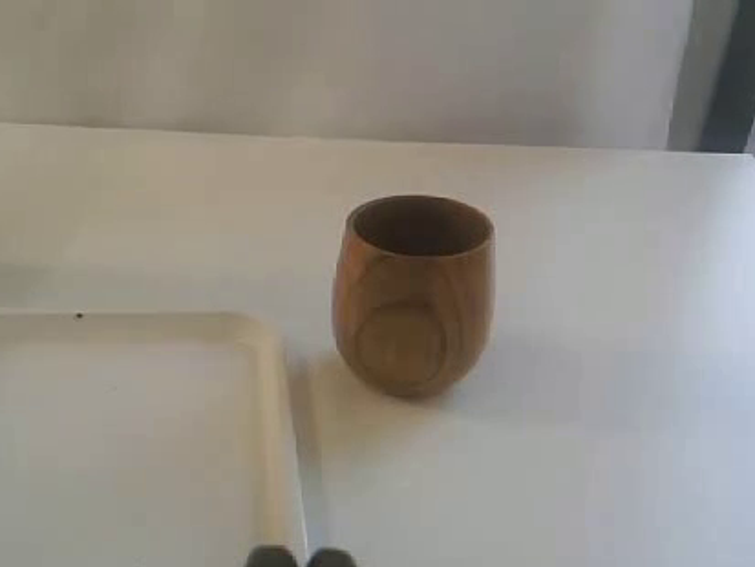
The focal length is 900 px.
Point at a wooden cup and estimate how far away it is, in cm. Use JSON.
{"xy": [412, 288], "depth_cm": 41.0}
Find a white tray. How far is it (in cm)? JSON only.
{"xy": [46, 516], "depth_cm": 37.7}
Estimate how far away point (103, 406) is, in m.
0.441
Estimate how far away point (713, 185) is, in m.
0.683
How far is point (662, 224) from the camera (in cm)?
62.7
